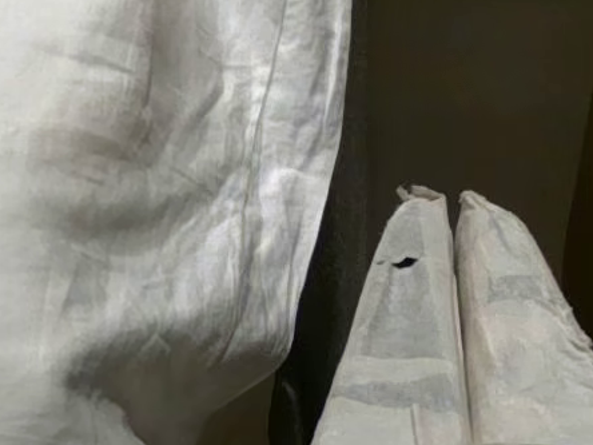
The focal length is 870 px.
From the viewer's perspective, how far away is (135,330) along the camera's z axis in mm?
290

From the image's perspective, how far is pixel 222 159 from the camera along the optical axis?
37.5 cm

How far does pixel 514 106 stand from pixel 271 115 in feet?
1.490

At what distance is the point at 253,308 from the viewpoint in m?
0.351

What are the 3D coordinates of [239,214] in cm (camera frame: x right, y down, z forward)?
(-2.3, -0.3, 37.0)

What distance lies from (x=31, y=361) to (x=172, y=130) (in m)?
0.125

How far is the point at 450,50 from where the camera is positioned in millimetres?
771

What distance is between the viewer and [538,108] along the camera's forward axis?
79.5 centimetres

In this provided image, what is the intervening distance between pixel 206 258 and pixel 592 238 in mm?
222

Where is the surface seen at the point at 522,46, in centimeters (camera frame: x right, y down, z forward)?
(20.1, -15.5, 75.8)

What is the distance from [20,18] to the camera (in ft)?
1.033

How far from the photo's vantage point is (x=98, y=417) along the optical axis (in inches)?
10.63

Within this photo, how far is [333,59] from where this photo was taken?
16.04 inches

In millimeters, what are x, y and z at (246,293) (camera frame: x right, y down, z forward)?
(-19, 28, 350)

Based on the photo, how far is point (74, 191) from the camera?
0.295 metres
